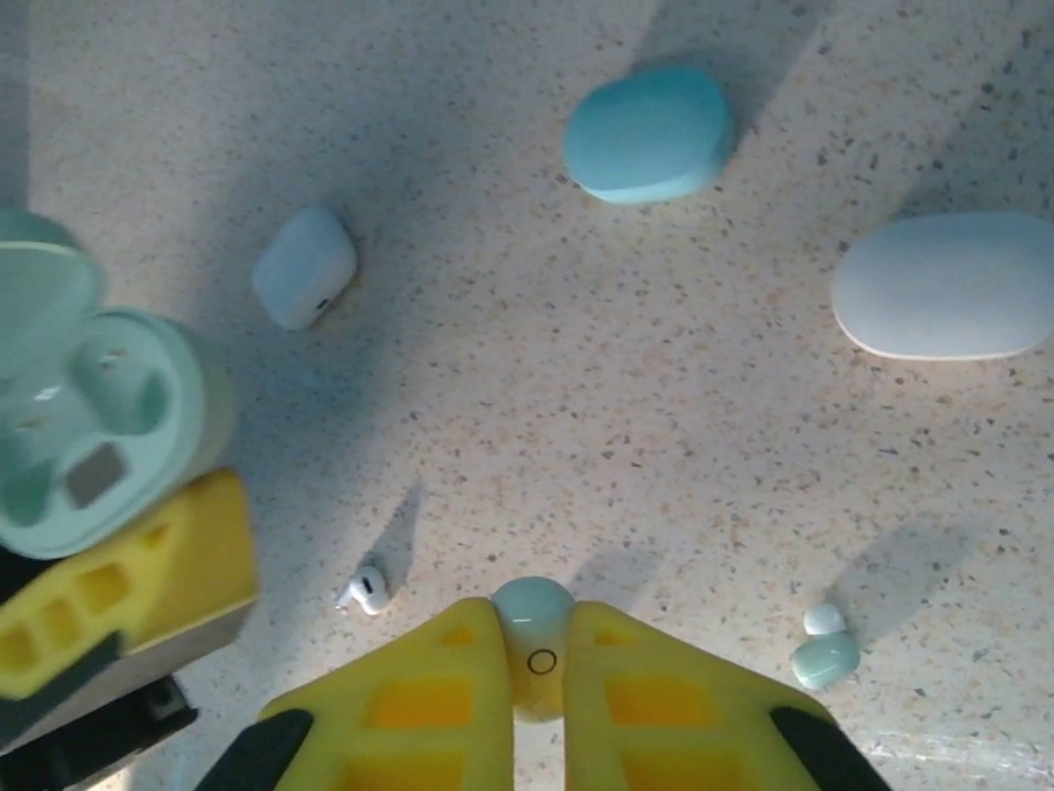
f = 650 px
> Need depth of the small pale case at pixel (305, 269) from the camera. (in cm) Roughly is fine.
Its depth is about 31 cm.
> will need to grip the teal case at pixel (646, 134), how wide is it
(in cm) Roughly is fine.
I'd say 6 cm.
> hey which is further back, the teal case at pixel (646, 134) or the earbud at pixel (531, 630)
The farther one is the teal case.
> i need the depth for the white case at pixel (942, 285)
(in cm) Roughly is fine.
18 cm, roughly.
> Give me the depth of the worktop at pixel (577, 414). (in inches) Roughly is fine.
10 in from the camera.
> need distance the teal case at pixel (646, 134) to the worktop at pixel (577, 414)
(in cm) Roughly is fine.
About 11 cm, straight-line.
